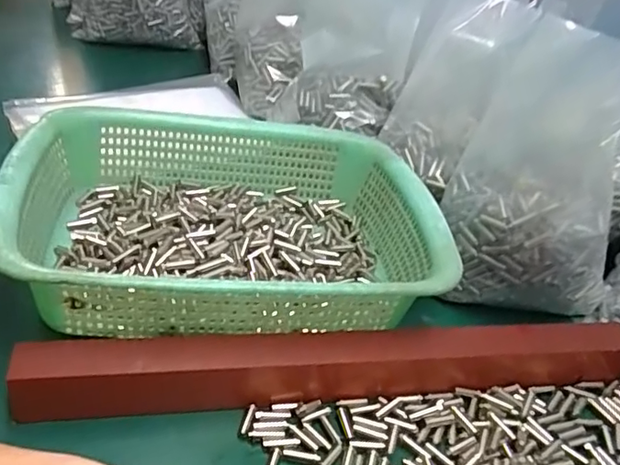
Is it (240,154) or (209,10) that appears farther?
(209,10)

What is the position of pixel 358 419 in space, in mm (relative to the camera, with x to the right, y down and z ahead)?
(30, 114, 345)

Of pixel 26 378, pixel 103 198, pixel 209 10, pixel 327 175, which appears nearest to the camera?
pixel 26 378

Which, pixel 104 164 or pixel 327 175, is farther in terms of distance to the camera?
pixel 327 175

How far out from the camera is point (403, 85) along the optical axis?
21.60 inches

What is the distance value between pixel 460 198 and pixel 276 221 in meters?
0.142

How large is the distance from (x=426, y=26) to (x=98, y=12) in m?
0.491

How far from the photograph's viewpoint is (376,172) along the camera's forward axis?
0.496 m

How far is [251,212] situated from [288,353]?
153 mm

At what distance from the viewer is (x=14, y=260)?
0.293 m

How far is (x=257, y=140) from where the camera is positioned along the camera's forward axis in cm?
49.7

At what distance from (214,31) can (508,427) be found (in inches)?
24.45

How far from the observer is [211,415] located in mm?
334

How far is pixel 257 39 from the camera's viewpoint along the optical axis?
666 millimetres

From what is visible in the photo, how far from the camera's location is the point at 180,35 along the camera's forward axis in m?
0.812

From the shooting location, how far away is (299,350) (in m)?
0.334

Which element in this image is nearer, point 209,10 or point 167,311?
point 167,311

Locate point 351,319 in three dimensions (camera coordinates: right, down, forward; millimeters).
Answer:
(27, 56, 366)

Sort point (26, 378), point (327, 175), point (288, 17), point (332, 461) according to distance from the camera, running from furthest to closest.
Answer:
point (288, 17), point (327, 175), point (332, 461), point (26, 378)

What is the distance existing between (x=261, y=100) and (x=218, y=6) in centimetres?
19.4

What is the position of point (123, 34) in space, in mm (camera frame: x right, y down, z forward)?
(-269, -285, 796)

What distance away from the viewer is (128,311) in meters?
0.329

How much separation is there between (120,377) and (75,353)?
0.103 ft
